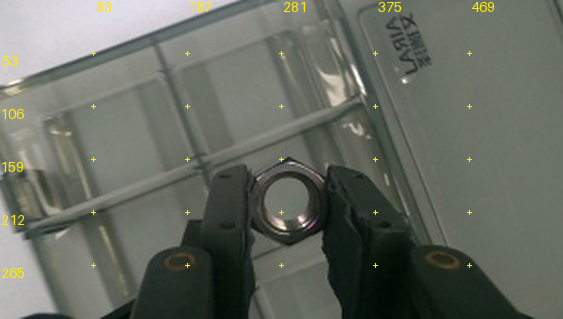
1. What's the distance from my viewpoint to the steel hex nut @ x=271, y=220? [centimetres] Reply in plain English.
It's roughly 10.0 cm from the lens.
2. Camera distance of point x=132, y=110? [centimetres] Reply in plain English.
17.4 cm or so.
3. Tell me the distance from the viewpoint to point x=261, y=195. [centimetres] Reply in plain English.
It's roughly 10.1 cm from the lens.
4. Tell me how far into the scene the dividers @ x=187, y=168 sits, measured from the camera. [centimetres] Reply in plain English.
Roughly 17.7 cm.
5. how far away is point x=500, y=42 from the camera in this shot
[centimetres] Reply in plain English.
Maybe 20.1 cm.
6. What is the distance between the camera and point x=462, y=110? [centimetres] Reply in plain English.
About 19.5 cm from the camera.
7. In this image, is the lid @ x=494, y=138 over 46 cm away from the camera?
No
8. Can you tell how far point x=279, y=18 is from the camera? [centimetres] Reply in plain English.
About 18.7 cm from the camera.
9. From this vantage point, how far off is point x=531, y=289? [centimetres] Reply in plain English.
It's roughly 19.7 cm from the lens.
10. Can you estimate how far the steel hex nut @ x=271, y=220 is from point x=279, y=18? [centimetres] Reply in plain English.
I get 12.0 cm.
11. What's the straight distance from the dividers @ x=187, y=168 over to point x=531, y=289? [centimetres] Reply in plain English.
Close to 17.7 cm.
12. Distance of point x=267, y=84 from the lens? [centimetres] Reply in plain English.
Maybe 18.5 cm.
